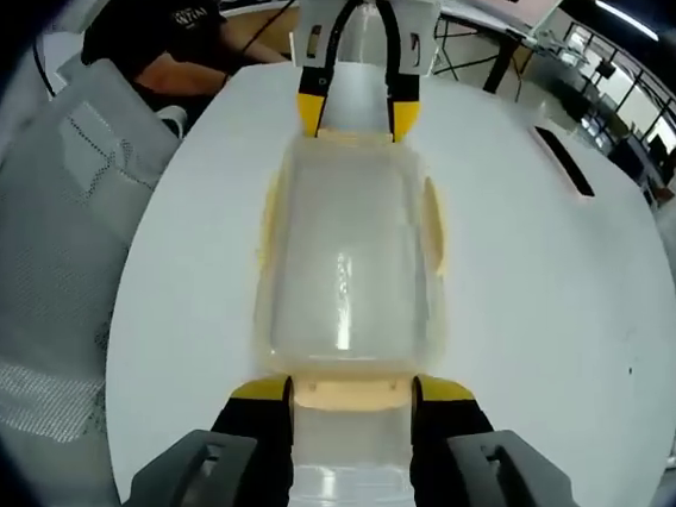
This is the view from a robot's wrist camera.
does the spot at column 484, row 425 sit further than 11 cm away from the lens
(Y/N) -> N
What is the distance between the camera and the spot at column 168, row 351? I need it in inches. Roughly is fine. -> 6 in
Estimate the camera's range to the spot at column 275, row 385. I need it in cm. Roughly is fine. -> 9 cm
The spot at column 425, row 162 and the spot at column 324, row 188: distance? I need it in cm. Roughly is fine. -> 11 cm
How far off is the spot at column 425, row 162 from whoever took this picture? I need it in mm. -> 227 mm
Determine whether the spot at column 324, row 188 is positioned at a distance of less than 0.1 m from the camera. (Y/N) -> N
